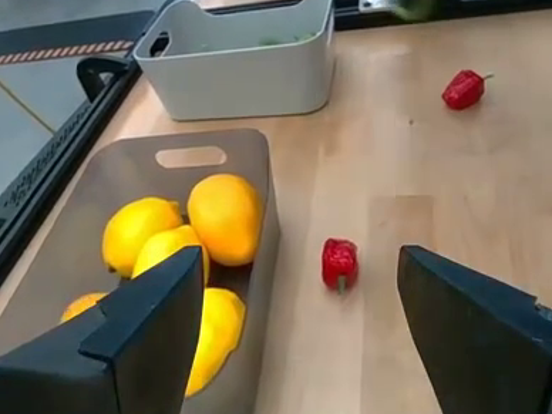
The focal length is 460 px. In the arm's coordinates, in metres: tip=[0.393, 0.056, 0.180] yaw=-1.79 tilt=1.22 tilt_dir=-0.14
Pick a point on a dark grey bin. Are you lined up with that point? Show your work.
Dark grey bin: at (60, 275)
Spot straight below the gripper: below the image
Gap right in the image ≈ -0.175 m
Gap up in the image ≈ 0.126 m
Image right, in the arm's axes = (cos(yaw), sin(yaw)) = (cos(-1.79), sin(-1.79)) = (-0.217, -0.976)
Image up, in the arm's axes = (-sin(yaw), cos(yaw)) = (0.976, -0.217)
Move = gap right * image right + gap up * image up = -0.175 * (-0.217, -0.976) + 0.126 * (0.976, -0.217) = (0.161, 0.143) m
New position = tip + move = (0.393, 0.056) + (0.161, 0.143) = (0.554, 0.199) m
Distance to move = sqrt(0.161^2 + 0.143^2) = 0.215 m
Lined up (within 0.02 m)? 0.215 >= 0.02, so no
